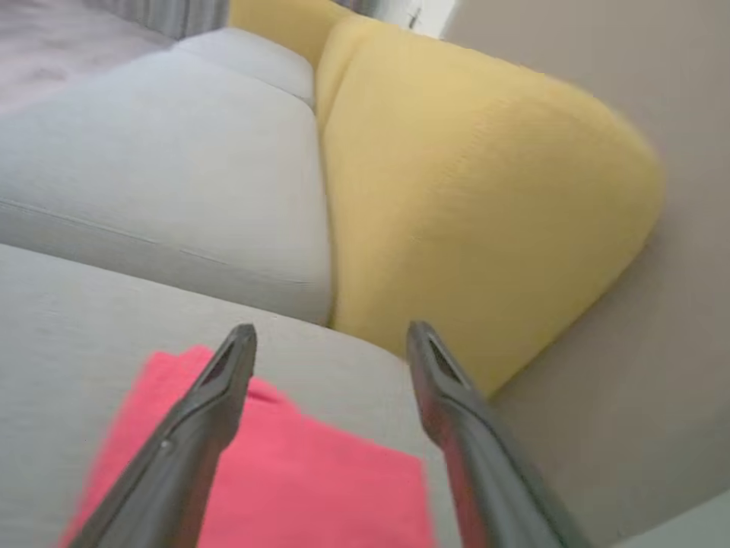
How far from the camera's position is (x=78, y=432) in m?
0.214

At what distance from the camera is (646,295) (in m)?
0.487

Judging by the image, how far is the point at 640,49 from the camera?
0.611 m

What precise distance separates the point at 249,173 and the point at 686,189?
25.96 inches

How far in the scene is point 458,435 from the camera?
7.4cm

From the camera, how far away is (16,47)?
158.2 cm

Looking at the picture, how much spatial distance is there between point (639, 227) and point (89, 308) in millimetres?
620

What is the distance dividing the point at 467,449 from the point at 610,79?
2.506 feet

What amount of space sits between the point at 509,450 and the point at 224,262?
1.568 feet

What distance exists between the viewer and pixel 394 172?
51.6cm

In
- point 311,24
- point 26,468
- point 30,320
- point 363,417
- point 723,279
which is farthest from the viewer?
point 311,24

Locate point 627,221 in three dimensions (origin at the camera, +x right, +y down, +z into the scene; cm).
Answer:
(32.0, -6.4, 49.1)

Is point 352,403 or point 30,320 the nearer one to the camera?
point 30,320

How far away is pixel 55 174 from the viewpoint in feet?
1.466

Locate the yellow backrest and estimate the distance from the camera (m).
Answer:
(463,199), 0.434 m

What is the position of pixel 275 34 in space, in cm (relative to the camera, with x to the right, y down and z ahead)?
(-52.3, -139.3, 222.8)

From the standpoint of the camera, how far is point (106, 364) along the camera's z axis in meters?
0.263

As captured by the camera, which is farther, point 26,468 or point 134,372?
point 134,372
